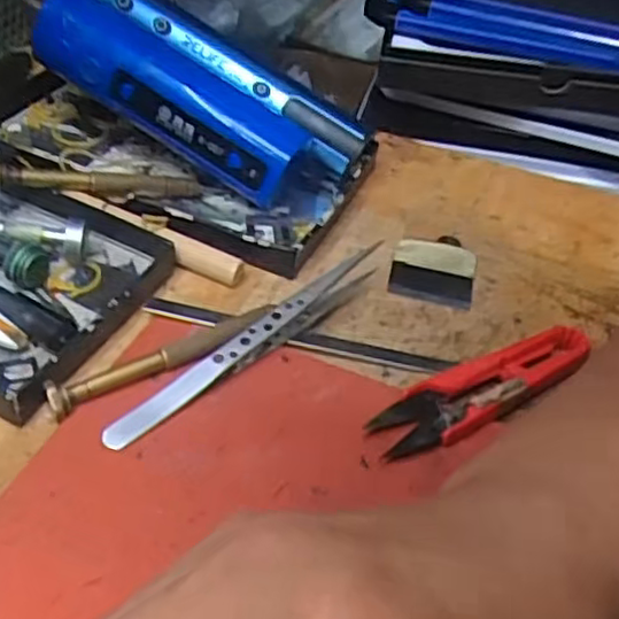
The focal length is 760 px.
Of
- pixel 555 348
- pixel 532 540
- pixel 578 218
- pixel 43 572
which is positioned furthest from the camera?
pixel 578 218

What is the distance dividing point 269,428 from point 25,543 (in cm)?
8.5

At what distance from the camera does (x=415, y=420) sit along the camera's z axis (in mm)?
267

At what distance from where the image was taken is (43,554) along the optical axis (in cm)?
21.6

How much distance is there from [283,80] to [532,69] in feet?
0.417

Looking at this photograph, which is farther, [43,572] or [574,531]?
[43,572]

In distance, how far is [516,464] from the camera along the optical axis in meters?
0.202

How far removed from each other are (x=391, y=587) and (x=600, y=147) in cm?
33.0

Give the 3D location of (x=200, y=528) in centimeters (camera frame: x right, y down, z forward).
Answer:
(-3.3, 6.7, 22.9)

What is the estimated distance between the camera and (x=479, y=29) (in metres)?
0.390

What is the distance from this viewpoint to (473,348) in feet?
1.005

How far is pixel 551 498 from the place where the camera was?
18.5cm

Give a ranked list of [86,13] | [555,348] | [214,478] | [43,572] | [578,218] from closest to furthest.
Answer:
[43,572] < [214,478] < [555,348] < [86,13] < [578,218]

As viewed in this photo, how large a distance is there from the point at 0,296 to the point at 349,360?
0.435 ft

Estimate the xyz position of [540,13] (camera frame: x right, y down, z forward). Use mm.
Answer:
(112, -144, 379)

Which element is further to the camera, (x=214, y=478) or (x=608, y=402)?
(x=214, y=478)

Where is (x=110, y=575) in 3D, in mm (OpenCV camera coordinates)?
(-57, 76, 214)

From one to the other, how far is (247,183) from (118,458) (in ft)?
0.473

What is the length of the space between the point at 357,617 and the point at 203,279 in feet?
0.668

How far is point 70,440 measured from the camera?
246mm

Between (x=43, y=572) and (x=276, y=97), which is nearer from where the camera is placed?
(x=43, y=572)

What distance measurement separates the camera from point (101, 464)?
24.1cm

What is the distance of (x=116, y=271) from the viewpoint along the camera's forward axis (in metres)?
0.307
